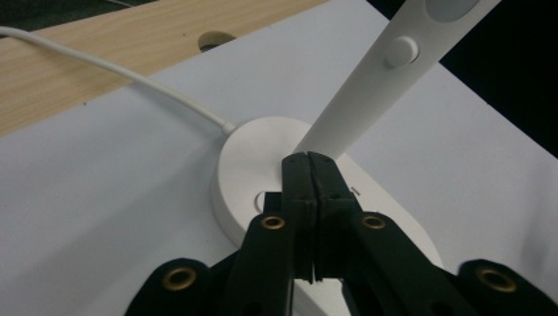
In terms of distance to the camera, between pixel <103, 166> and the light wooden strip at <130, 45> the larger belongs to the light wooden strip at <130, 45>.
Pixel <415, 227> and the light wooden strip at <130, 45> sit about 11.2 inches from each other.
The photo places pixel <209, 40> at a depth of 11.8 inches.
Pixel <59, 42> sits 9.3 inches from the camera.
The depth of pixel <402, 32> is 3.6 inches.
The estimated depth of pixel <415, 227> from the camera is 8.0 inches.
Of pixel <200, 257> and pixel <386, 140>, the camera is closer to pixel <200, 257>.
